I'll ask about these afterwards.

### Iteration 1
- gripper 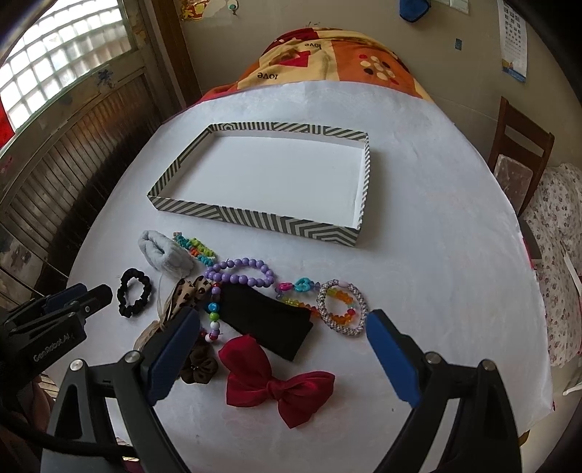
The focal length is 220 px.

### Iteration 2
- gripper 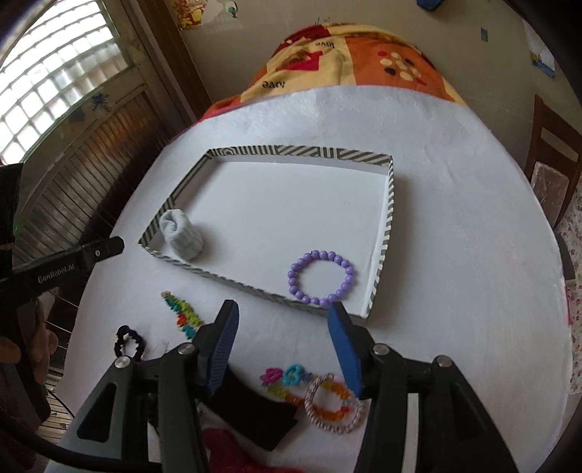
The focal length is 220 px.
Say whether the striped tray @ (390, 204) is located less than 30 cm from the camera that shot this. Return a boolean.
True
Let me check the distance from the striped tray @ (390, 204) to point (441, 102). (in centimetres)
32.7 cm or so.
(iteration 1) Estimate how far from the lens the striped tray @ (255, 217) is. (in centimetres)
Close to 27.1 cm.
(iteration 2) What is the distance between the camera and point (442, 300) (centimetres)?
That's 18.6 cm.
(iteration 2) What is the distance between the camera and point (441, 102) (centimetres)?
29.2 cm or so.
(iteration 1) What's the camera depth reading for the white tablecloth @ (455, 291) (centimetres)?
About 21.5 cm from the camera.
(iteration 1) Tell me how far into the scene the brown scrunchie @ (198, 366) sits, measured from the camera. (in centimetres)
Somewhere near 18.9 cm.
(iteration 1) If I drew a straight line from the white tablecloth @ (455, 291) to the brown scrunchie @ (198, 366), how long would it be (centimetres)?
31.1 cm
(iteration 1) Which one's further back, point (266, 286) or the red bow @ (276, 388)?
That would be point (266, 286).
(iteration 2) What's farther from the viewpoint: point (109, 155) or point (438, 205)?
Point (109, 155) is farther.
